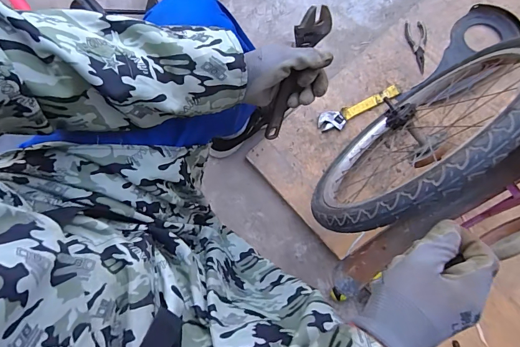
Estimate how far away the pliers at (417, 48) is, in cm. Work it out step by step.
Edge pixels: (420, 21), (420, 74)
Actual size across the line of sight ≈ 14.4 cm
Size in pixels = 74 − 21 = 53 px
Focal length ≈ 350 px
Distance = focal length × actual size ÷ size in pixels = 350 × 14.4 ÷ 53 = 95.1 cm
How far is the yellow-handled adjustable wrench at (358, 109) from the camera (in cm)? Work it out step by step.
Edge pixels: (317, 127), (400, 93)
Actual size across the line of sight ≈ 23.1 cm
Size in pixels = √((400 − 317)² + (127 − 93)²) = 90 px
Distance = focal length × actual size ÷ size in pixels = 350 × 23.1 ÷ 90 = 89.8 cm
